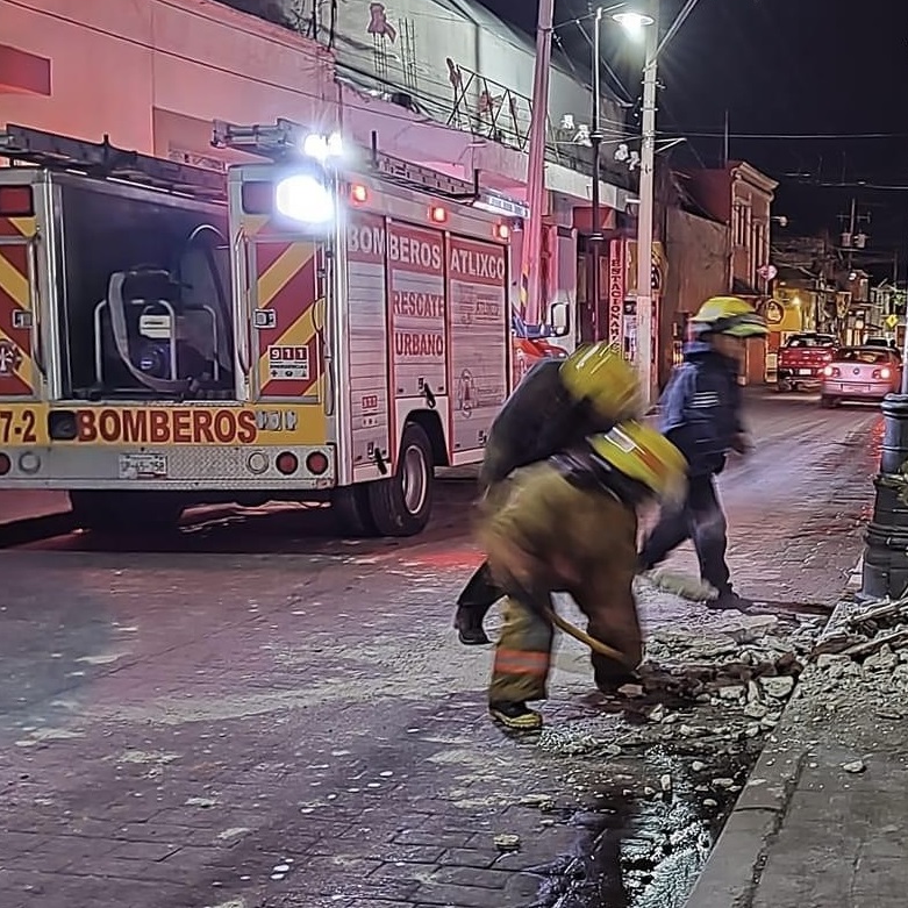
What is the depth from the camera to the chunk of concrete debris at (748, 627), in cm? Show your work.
Opposite edges: (720, 619), (777, 619)
Actual span across the view: about 33.2 cm
Span in the image = 777 - 720 = 57 px
Focal length: about 1360 px
Distance from the camera = focal length * actual span / span in the image = 1360 * 33.2 / 57 = 792.1 cm
